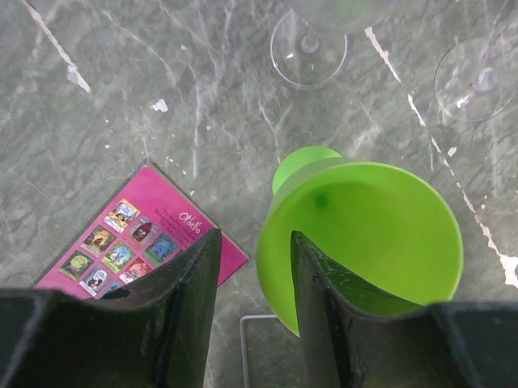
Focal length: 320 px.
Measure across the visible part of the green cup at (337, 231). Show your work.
Real span ~ 7.6 cm
Endpoints: (257, 250), (448, 207)
Apparent span = sqrt((448 - 257)**2 + (250 - 207)**2) = 196 px
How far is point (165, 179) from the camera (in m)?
0.290
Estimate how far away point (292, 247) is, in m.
0.116
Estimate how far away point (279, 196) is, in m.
0.137
